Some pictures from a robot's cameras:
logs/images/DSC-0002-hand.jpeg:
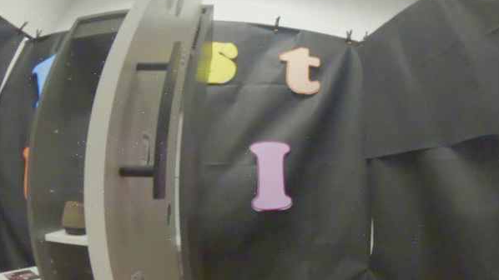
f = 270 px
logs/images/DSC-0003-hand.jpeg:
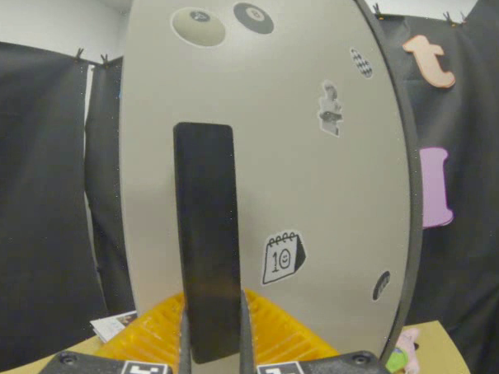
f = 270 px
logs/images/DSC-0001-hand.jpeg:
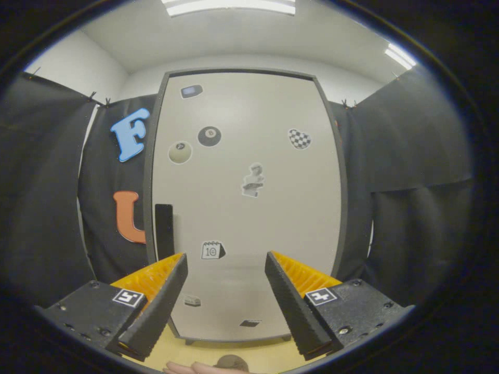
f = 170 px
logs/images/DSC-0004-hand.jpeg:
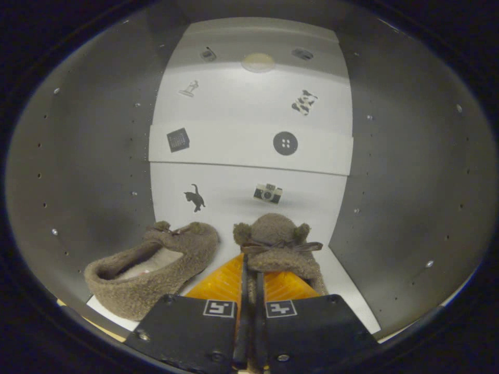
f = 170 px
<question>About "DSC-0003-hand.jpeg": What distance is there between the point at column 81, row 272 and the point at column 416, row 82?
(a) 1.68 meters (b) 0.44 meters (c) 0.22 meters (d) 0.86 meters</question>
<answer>(a)</answer>
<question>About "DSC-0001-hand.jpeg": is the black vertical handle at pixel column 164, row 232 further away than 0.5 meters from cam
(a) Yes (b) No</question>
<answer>(b)</answer>
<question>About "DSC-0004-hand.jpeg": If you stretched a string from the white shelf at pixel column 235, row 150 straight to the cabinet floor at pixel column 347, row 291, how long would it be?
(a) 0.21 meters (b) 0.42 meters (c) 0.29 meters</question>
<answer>(c)</answer>
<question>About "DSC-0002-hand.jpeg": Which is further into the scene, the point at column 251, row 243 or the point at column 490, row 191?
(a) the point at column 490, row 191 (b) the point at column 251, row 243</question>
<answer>(b)</answer>
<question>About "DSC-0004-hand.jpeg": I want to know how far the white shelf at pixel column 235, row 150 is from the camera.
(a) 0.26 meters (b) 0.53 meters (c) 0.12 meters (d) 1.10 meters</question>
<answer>(a)</answer>
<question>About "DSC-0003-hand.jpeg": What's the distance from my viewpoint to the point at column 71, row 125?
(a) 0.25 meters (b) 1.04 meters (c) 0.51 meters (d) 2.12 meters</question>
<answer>(b)</answer>
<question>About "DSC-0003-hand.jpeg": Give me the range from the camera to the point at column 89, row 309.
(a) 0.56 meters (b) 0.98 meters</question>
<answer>(b)</answer>
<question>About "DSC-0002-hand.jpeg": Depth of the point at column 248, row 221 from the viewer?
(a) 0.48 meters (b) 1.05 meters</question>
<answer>(b)</answer>
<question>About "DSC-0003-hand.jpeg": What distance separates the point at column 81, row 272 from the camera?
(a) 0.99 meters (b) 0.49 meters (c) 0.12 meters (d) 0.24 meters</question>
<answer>(a)</answer>
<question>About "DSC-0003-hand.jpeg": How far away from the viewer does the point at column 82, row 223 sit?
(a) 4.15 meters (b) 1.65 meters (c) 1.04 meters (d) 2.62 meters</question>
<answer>(c)</answer>
